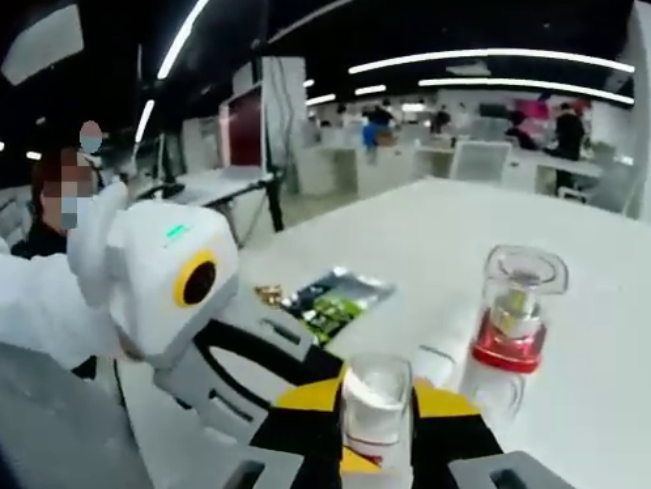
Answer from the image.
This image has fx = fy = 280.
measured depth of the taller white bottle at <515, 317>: 0.096 m.
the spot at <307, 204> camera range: 3.554 m.
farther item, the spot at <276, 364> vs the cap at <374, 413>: The spot at <276, 364>.
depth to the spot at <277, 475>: 0.046 m.
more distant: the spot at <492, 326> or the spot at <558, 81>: The spot at <558, 81>.
